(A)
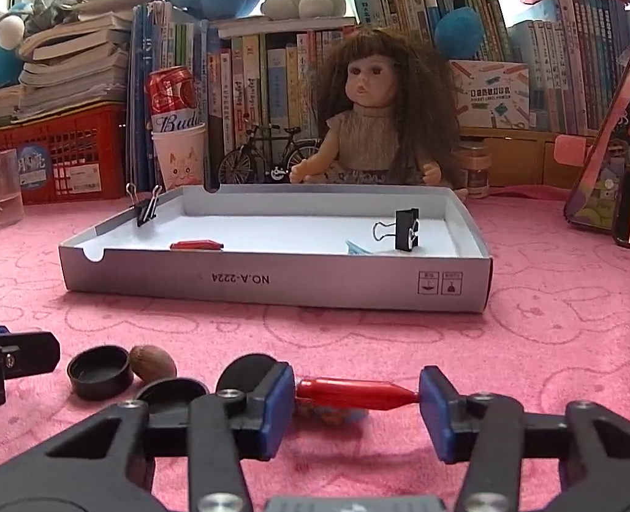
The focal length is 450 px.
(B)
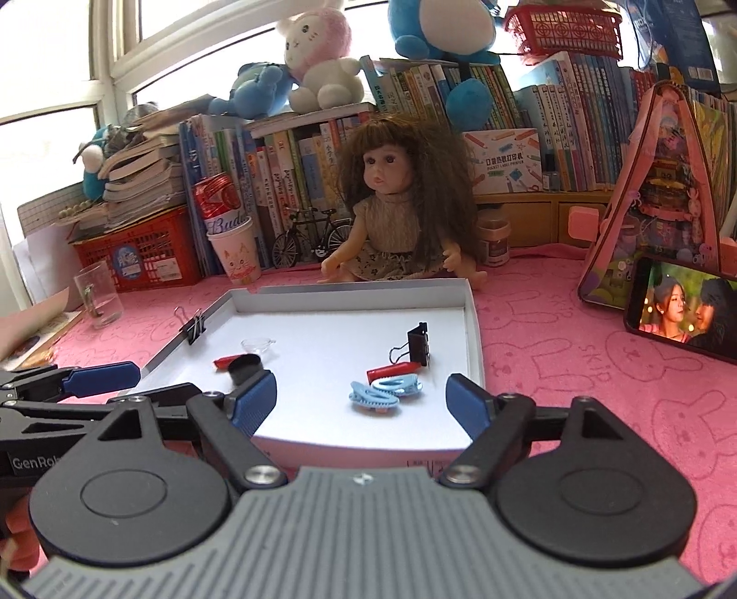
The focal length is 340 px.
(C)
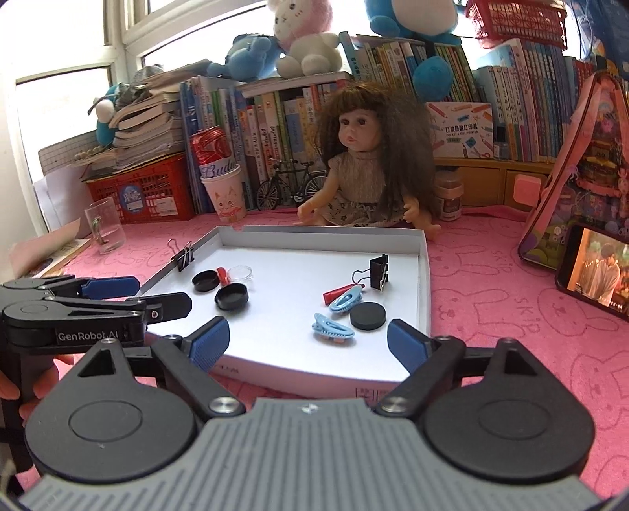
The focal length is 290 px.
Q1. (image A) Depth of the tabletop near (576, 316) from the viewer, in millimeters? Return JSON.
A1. {"estimate_mm": 253}

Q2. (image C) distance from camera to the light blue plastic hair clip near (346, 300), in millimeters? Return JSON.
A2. {"estimate_mm": 278}

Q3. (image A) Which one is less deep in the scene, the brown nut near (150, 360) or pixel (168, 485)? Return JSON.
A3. {"estimate": "pixel (168, 485)"}

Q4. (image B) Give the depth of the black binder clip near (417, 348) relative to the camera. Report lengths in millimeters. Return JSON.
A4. {"estimate_mm": 282}

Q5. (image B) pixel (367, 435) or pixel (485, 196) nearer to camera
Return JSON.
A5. {"estimate": "pixel (367, 435)"}

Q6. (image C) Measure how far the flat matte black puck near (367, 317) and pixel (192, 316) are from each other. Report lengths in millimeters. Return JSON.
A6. {"estimate_mm": 184}

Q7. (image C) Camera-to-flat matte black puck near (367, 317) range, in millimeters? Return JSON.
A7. {"estimate_mm": 259}

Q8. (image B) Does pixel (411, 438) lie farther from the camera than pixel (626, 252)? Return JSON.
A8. {"estimate": false}

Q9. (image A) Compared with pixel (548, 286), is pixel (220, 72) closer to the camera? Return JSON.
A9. {"estimate": false}

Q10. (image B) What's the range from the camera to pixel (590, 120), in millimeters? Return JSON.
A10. {"estimate_mm": 409}

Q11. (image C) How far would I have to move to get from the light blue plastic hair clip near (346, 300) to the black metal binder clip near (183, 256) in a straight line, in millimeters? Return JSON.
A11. {"estimate_mm": 220}

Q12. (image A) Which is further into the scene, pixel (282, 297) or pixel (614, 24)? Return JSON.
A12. {"estimate": "pixel (614, 24)"}

